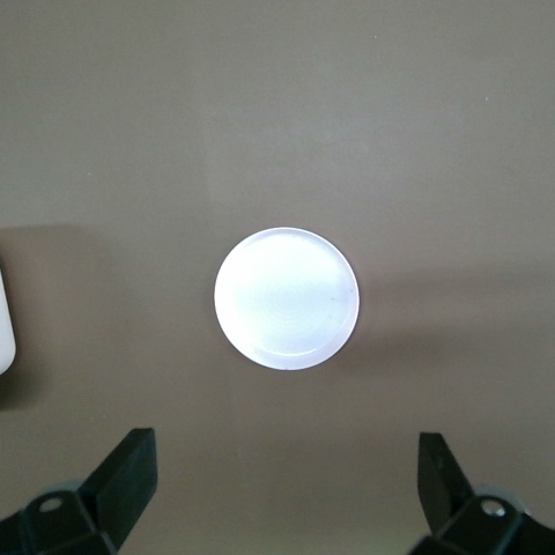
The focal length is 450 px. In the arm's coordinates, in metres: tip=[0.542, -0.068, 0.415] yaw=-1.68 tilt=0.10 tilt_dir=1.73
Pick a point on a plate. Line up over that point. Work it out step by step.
Plate: pixel (286, 283)
Where the gripper would land: (340, 280)
Gap right in the image: about -0.070 m
Gap up in the image: about -0.005 m
Image right, in the arm's axes = (cos(yaw), sin(yaw)) = (cos(-1.68), sin(-1.68)) = (-0.109, -0.994)
Image up, in the arm's axes = (-sin(yaw), cos(yaw)) = (0.994, -0.109)
Move = gap right * image right + gap up * image up = -0.070 * (-0.109, -0.994) + (-0.005) * (0.994, -0.109) = (0.003, 0.070) m
New position = tip + move = (0.542, -0.068) + (0.003, 0.070) = (0.545, 0.002) m
Distance to move = sqrt(0.003^2 + 0.070^2) = 0.070 m
Already lined up (within 0.02 m)? 0.070 >= 0.02, so no
